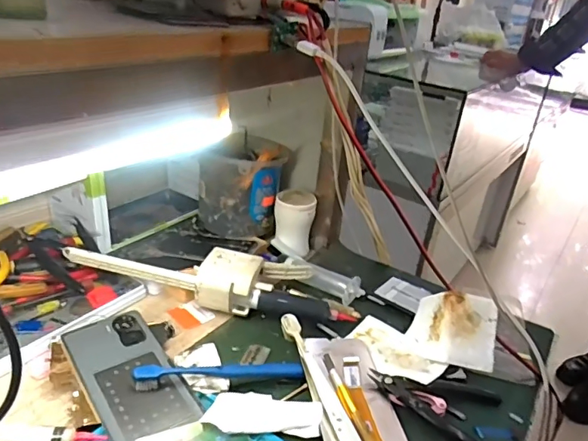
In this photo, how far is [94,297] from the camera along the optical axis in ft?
1.754

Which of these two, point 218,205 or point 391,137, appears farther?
point 391,137

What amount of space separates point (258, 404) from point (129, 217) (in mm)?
397

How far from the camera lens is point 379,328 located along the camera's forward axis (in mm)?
525

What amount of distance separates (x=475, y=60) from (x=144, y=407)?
169.5cm

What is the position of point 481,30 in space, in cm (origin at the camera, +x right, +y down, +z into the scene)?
(73.8, -75.0, 189.4)

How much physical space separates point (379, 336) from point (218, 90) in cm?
30.3

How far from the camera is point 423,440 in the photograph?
15.82 inches

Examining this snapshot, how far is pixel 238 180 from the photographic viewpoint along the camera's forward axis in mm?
618

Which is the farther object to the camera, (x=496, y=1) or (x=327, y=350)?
(x=496, y=1)

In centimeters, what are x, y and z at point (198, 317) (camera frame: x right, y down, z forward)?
(-10.5, 10.7, 52.7)

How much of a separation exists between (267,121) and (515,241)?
2.297 m

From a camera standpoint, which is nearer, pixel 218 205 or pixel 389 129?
pixel 218 205

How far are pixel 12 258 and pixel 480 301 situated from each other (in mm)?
502

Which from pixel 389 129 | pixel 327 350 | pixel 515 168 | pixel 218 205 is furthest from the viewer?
pixel 515 168

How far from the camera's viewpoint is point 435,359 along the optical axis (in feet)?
1.569

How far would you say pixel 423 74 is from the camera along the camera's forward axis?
77.28 inches

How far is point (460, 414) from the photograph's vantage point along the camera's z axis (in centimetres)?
43.4

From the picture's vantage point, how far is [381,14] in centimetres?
126.1

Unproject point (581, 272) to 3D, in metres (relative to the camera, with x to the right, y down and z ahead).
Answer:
(1.368, 0.246, 2.285)

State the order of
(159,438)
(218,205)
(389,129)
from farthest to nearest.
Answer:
(389,129) → (218,205) → (159,438)

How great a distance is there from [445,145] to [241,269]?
85.9 cm

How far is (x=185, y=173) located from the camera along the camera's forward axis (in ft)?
2.528
